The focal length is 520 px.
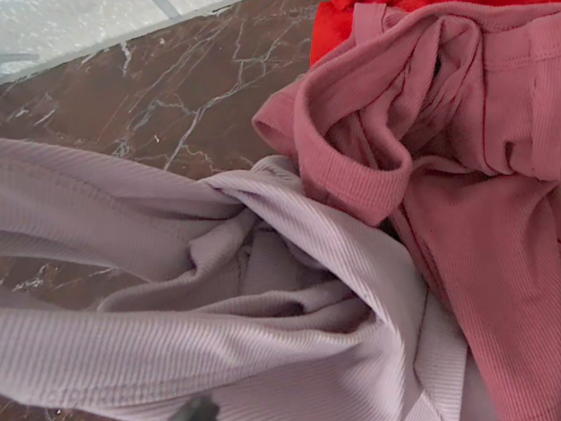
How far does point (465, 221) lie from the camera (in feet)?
0.848

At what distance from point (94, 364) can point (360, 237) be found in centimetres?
10.0

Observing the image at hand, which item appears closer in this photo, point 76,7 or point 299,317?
point 299,317

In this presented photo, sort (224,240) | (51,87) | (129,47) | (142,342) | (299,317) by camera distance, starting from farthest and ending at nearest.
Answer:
1. (51,87)
2. (129,47)
3. (224,240)
4. (299,317)
5. (142,342)

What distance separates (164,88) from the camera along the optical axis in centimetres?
61.9

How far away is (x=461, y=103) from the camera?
0.252 meters

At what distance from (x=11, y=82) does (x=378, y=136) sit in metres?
0.737

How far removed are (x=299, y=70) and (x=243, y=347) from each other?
35.3 centimetres

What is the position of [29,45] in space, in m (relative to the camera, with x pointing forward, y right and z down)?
(0.826, -0.333, -0.222)

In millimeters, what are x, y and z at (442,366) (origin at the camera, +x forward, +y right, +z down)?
(248, 77, 68)

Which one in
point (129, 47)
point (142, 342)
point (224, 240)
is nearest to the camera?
point (142, 342)

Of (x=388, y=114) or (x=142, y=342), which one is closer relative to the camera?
(x=142, y=342)

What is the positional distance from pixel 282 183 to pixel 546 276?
138 mm

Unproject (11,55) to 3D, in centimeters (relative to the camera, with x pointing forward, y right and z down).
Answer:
(85.4, -36.5, -21.5)

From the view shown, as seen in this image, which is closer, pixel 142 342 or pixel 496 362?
pixel 142 342

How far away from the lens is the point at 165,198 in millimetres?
221

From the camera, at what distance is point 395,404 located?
0.226 meters

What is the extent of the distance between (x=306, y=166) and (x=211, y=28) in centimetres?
43.1

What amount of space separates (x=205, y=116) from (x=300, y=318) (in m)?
0.372

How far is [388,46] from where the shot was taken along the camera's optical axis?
23.6cm

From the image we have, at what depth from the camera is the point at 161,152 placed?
22.51 inches

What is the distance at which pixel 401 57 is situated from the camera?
0.238 metres

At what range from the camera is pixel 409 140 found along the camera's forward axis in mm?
265
